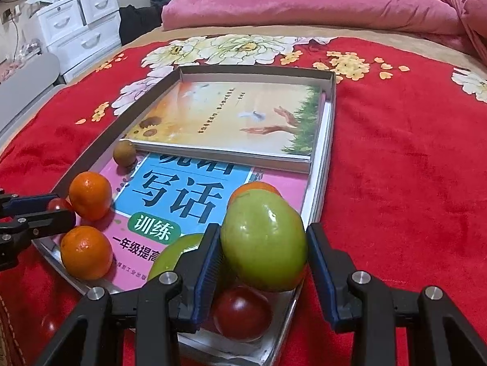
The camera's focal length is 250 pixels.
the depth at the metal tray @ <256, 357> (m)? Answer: 0.100
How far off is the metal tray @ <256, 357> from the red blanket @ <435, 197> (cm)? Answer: 17.2
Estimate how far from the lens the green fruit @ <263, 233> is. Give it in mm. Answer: 97
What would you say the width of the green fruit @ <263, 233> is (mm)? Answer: 36
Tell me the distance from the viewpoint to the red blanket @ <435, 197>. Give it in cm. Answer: 16.7
